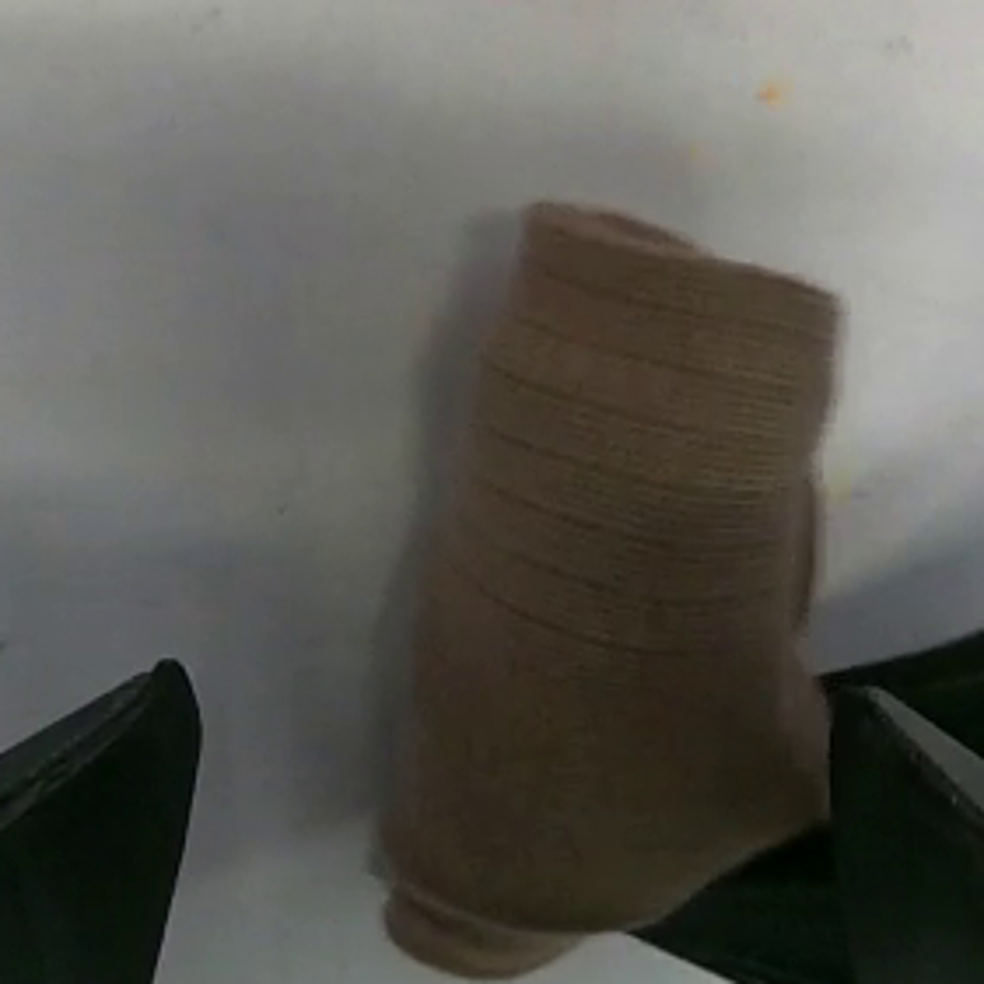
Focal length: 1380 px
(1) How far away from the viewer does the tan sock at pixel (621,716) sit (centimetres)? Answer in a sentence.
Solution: The distance from the camera to the tan sock at pixel (621,716) is 14.3 centimetres.
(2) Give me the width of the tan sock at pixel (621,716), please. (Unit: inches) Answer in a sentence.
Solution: The tan sock at pixel (621,716) is approximately 1.6 inches in width.
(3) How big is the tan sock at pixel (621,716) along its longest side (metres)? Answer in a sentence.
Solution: A ruler laid along the tan sock at pixel (621,716) would read about 0.075 metres.
